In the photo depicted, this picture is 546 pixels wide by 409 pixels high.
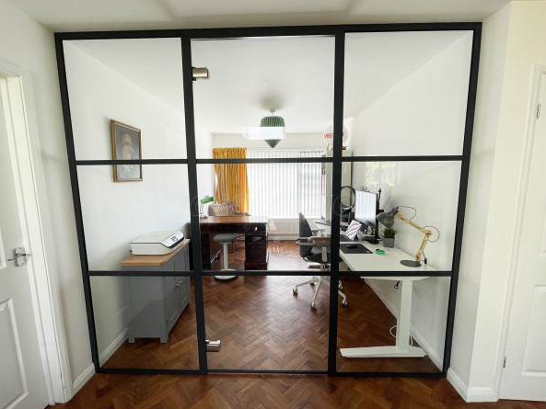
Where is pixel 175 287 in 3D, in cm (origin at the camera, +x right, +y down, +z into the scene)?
(-101, 86, 230)

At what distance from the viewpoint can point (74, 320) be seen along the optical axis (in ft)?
5.58

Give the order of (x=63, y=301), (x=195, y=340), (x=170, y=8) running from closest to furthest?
(x=170, y=8), (x=63, y=301), (x=195, y=340)

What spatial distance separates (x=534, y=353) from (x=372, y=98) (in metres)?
2.33

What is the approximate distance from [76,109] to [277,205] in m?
1.77

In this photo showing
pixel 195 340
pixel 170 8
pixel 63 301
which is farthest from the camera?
pixel 195 340

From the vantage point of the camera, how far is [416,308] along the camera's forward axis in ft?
6.99

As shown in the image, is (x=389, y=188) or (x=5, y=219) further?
(x=389, y=188)

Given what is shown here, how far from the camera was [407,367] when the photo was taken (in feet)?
6.21

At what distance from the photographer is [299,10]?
139 centimetres

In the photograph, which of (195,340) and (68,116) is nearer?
(68,116)

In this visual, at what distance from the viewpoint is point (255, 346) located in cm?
209

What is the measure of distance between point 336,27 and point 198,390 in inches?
111

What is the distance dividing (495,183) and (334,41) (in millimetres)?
1405

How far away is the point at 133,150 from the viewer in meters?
2.13

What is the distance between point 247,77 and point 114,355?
2.76m

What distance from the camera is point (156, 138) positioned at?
2.15m

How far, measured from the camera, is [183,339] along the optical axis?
7.22 ft

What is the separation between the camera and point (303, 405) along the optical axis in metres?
1.56

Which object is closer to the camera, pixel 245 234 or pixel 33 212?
pixel 33 212

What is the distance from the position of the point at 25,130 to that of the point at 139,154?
81 centimetres

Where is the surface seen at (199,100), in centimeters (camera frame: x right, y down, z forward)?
(-58, -81, 173)

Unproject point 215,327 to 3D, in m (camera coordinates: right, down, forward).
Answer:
(-0.61, 1.31, 2.36)
